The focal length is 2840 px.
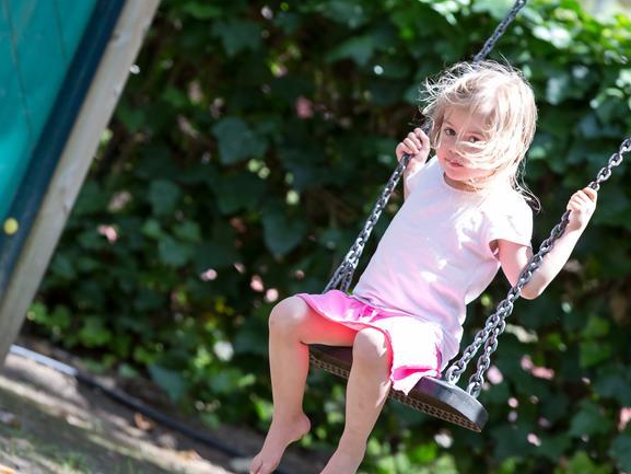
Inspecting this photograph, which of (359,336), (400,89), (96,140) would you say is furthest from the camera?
(400,89)

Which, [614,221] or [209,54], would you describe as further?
[209,54]

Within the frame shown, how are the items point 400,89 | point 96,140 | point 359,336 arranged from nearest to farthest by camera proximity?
1. point 359,336
2. point 96,140
3. point 400,89

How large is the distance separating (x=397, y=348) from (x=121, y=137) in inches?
286

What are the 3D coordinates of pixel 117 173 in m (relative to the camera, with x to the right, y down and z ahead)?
(-1.03, -0.33, 14.77)

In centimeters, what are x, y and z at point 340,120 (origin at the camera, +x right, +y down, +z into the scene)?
(12, -57, 1402)

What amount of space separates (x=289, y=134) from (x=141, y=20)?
2.71m

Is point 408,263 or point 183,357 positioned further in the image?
point 183,357

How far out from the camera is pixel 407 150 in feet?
27.9

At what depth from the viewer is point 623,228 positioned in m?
12.4

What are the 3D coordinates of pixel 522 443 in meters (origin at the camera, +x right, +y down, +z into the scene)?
(0.93, 0.93, 12.76)

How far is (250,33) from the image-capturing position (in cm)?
1380

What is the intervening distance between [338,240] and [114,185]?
72.9 inches

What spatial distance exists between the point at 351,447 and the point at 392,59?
5346mm

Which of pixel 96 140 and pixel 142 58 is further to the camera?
pixel 142 58

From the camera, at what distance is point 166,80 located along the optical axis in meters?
14.8

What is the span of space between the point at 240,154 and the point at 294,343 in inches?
220

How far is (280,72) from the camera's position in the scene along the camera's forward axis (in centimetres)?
1444

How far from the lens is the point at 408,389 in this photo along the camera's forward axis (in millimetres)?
7722

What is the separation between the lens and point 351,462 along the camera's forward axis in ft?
26.6

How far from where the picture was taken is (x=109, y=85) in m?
11.2

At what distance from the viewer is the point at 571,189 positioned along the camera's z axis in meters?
12.5

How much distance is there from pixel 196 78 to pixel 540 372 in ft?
8.67
